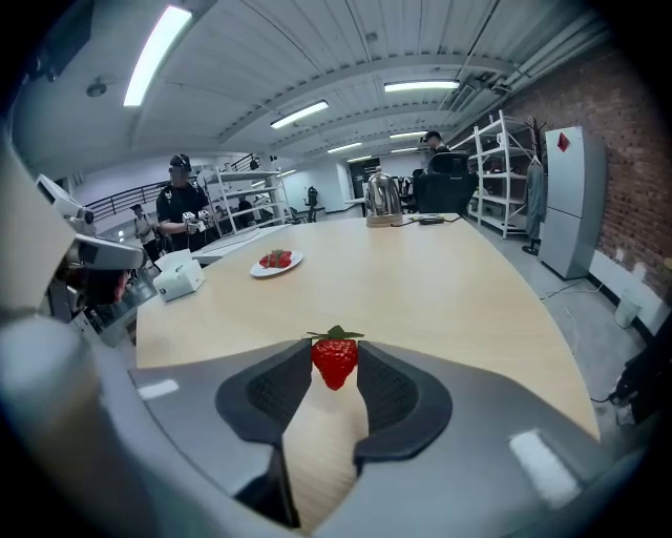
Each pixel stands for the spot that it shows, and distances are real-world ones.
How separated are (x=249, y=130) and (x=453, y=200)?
4.188 meters

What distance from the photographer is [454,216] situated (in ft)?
1.874

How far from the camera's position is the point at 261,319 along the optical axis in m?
0.228

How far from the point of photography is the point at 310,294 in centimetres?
27.1

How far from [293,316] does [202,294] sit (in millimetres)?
321

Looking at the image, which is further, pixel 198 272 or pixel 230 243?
pixel 230 243

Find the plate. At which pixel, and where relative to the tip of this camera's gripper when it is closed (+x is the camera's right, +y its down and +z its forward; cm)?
(275,269), offset (-15.0, -3.7, 28.3)

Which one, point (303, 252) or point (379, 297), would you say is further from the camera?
point (303, 252)

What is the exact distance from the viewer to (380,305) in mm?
215

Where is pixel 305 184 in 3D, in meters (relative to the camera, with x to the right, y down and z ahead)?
(-1.224, -2.998, 5.603)

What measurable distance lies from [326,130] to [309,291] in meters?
4.772

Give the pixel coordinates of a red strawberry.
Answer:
(334, 361)

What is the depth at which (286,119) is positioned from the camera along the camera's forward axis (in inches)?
86.44

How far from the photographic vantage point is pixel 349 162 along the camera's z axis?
518.8cm

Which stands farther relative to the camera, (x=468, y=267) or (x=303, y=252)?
(x=303, y=252)

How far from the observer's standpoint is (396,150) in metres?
4.684

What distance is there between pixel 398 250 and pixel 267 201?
426.7cm

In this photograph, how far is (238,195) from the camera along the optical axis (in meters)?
3.006

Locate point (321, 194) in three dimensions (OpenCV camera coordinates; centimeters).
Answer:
(-57.5, -254.6, 561.6)
